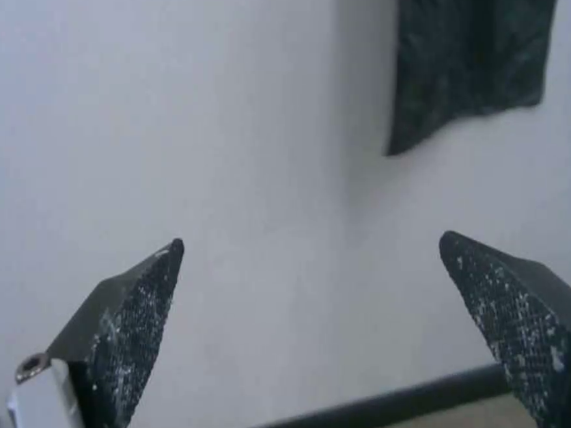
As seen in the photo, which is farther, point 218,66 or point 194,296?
point 194,296

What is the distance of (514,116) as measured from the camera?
0.438 meters

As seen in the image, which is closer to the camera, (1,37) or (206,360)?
(1,37)

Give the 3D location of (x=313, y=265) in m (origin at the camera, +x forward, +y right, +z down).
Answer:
(0.467, 0.042, 0.056)

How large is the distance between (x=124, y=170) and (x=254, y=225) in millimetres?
167

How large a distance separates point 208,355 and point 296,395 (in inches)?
6.44

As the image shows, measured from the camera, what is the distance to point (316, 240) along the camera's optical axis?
1.487 ft

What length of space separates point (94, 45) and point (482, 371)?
0.714 meters

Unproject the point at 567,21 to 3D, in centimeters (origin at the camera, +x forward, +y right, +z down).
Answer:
(40.4, 36.3, -18.6)

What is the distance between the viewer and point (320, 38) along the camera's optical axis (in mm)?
364

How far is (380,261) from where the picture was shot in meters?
0.482

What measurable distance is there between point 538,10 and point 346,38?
0.248 metres

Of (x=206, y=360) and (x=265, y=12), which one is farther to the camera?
(x=206, y=360)

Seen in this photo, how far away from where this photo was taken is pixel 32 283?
39.0cm

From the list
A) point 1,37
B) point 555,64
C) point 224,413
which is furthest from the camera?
point 224,413

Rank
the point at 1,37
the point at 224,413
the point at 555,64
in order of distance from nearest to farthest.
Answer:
the point at 1,37
the point at 555,64
the point at 224,413

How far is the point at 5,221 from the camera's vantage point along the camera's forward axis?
0.364 meters

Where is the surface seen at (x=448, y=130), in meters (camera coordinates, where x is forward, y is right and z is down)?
(0.428, 0.222, -0.085)

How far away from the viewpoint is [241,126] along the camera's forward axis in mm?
384

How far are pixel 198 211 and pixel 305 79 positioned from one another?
182 millimetres

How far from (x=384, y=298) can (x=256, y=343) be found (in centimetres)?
21.0

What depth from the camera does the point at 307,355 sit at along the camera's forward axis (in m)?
0.519

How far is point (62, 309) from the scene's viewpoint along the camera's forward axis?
1.338 ft
